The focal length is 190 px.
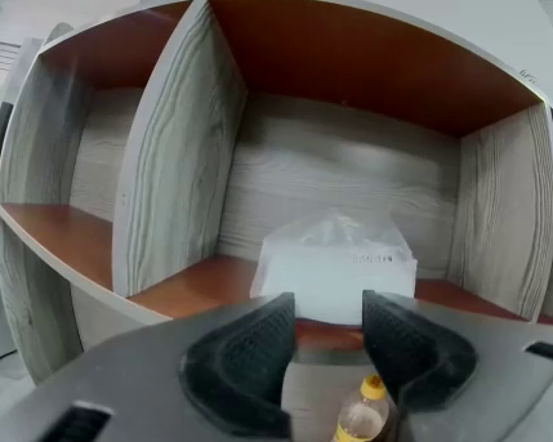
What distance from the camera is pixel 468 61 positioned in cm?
6.9

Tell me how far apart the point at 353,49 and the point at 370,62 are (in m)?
0.020

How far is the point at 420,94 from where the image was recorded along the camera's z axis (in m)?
0.132

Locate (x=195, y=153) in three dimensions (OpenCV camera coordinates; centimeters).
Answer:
(-6.7, -5.2, 15.1)

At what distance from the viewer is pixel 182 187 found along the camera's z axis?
0.479 ft

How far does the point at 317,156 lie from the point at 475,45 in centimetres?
18.5

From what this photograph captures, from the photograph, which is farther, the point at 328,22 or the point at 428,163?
the point at 428,163

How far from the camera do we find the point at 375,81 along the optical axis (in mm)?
140

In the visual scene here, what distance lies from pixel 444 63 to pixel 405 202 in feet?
0.515

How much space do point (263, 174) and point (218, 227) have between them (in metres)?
0.080

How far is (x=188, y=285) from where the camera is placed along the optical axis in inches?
5.57

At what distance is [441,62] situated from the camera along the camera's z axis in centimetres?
8.4

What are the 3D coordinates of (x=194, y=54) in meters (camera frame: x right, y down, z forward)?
(-0.064, -0.110, 0.106)

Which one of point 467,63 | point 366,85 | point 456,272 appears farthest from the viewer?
point 456,272

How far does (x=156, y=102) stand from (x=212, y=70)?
66mm

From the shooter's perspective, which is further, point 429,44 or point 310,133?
point 310,133

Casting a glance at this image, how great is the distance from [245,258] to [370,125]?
0.217 meters

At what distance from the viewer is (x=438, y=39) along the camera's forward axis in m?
0.067

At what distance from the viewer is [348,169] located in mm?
207

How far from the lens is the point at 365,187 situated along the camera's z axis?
0.205 m

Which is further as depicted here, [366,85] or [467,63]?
[366,85]

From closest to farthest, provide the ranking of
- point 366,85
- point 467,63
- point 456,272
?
point 467,63 < point 366,85 < point 456,272

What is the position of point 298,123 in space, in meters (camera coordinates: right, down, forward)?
(0.022, -0.115, 0.211)
